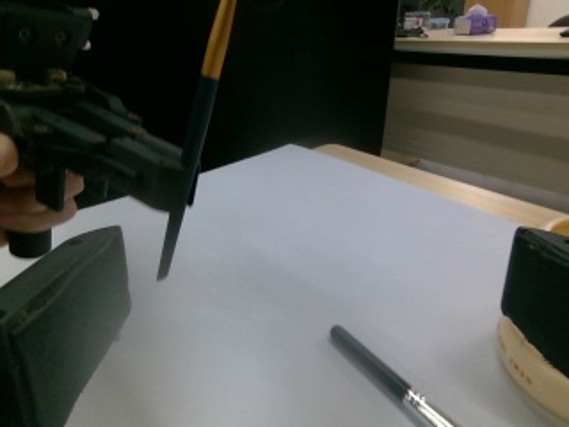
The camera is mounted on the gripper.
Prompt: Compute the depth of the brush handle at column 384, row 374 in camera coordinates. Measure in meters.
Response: Approximately 0.255 meters.

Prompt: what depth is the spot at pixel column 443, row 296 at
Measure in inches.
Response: Approximately 13.1 inches.

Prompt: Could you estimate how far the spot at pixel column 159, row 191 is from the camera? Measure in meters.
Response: Approximately 0.167 meters.

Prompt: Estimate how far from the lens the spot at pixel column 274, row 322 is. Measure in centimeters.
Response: Approximately 31.6 centimeters.

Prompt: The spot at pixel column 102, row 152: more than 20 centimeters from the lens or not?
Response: No.

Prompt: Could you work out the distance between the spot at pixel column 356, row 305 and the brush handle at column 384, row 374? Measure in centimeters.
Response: Approximately 8.0 centimeters.

